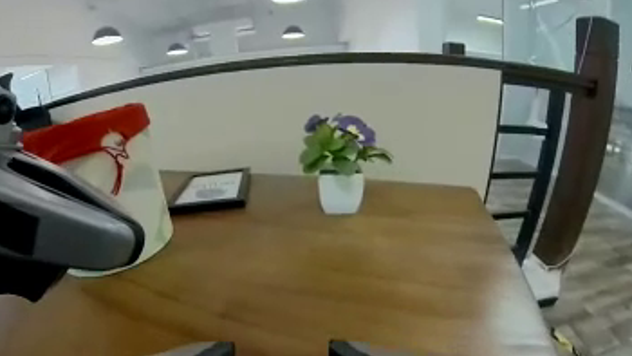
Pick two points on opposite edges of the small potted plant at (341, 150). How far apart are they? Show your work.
Real size ≈ 11.0 cm
Opposite edges: (318, 185), (362, 121)
Size in pixels = √((362 - 318)² + (185 - 121)²) = 78 px
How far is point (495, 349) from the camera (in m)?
0.172
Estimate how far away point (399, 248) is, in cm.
32.1
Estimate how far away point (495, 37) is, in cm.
266.3
